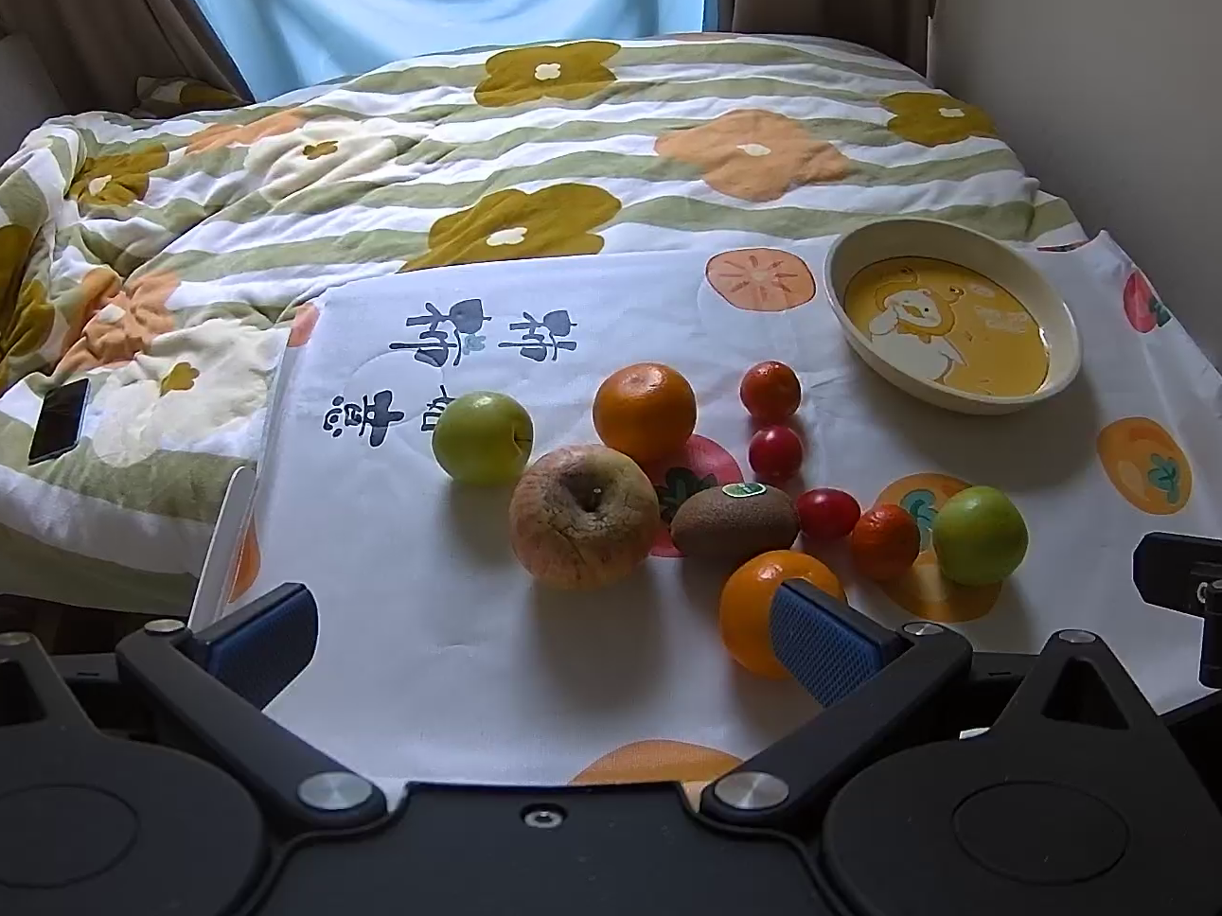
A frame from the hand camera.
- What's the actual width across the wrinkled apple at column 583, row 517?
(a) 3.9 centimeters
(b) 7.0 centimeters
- b
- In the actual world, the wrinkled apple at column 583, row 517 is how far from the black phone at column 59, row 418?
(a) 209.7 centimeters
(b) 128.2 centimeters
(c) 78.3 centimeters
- c
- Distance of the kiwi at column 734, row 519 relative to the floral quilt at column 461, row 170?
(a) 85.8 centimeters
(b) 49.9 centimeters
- a
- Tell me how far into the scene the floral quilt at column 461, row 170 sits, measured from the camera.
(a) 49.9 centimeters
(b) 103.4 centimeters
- b
